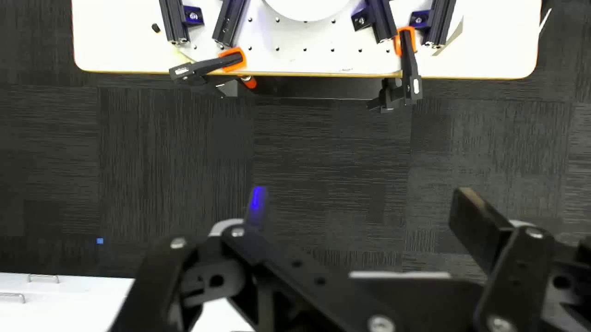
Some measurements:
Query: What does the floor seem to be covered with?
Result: It seems to be covered with dark grey carpet tiles.
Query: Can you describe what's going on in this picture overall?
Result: The camera looks down past dark gripper parts toward a patterned dark floor. At the top is a white surface with small holes, dark bars and a couple of black and orange clamps at its edge. Another white surface with slim handles shows at the bottom left.
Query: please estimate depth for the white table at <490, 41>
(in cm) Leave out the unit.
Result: 49.8
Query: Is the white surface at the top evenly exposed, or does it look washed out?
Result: It looks very bright and partly washed out, while the floor is much darker.
